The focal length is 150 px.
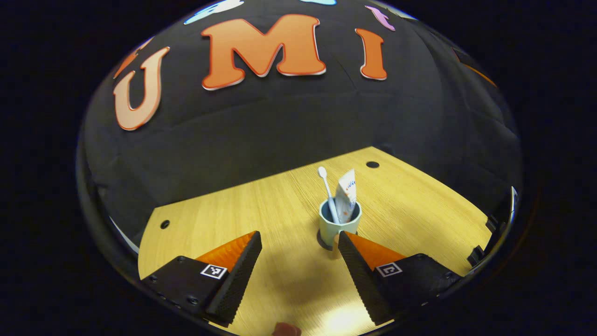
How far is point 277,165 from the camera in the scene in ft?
1.848

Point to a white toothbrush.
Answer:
(327, 192)

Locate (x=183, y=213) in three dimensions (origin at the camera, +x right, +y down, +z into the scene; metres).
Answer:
(-0.467, 0.191, 0.452)

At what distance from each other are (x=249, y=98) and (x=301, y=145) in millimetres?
266

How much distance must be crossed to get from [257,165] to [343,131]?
0.369 m

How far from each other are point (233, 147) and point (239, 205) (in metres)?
0.223

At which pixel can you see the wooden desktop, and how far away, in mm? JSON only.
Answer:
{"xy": [224, 219], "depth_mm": 425}

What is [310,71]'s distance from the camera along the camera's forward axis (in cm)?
37.3

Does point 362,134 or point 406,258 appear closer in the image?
point 406,258

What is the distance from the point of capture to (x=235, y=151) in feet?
1.566

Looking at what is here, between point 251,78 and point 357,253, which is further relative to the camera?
point 251,78

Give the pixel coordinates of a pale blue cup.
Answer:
(340, 223)

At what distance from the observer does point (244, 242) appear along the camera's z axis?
4.56 inches

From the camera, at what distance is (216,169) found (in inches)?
19.32

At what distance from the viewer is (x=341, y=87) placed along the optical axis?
43.8cm

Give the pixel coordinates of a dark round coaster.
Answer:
[322, 242]

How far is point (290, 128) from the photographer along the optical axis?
488 millimetres

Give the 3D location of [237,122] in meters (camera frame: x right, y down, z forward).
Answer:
(-0.189, -0.176, 0.419)

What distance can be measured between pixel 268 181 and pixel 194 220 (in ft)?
1.118

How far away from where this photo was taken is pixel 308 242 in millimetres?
319

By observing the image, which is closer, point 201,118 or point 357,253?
point 357,253

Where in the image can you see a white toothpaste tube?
[347,196]
